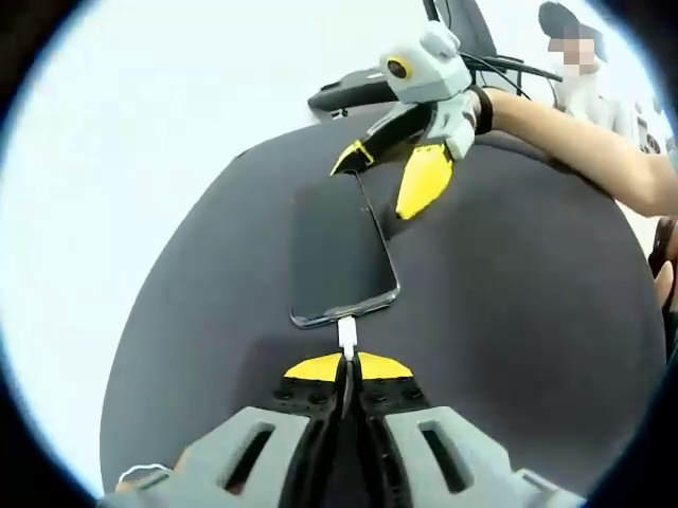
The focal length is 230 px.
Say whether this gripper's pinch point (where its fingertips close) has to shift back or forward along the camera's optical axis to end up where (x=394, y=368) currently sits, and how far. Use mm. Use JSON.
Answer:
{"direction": "back", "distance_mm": 37}

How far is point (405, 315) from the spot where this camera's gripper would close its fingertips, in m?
0.045

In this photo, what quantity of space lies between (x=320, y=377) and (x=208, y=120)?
576 millimetres

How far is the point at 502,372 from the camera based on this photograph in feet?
0.300

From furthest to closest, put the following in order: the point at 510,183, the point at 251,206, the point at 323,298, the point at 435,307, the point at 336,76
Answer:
the point at 336,76
the point at 251,206
the point at 510,183
the point at 323,298
the point at 435,307

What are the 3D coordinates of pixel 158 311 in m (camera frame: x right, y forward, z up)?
(-0.246, 0.215, -0.075)

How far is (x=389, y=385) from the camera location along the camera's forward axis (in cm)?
7.5

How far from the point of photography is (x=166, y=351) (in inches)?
6.70

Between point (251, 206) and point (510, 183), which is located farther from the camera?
point (251, 206)

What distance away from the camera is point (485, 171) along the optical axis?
0.645 ft

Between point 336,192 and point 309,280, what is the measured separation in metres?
0.103

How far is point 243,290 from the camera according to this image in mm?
191

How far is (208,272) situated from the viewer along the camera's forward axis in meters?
0.228

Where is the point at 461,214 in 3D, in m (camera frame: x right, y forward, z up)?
(0.101, 0.171, 0.035)

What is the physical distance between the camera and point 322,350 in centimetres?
13.6

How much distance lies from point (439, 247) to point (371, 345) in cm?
8.8

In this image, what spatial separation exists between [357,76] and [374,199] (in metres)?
1.282

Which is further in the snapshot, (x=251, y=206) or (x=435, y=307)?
(x=251, y=206)

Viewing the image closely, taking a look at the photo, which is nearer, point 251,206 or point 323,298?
point 323,298

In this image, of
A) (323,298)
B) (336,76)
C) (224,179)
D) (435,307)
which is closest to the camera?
(435,307)

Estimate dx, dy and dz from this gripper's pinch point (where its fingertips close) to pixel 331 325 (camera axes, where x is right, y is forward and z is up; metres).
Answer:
(-0.006, 0.022, 0.003)

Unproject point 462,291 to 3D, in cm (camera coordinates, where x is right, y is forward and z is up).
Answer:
(7.8, 13.2, -2.4)

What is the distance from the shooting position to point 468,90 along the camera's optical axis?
15.2 centimetres

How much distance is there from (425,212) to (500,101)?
0.584ft

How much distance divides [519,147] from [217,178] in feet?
1.924

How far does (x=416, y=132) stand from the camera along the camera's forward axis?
21.5 cm

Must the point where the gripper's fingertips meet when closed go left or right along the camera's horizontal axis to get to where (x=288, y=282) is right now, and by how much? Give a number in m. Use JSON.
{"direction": "left", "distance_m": 0.043}
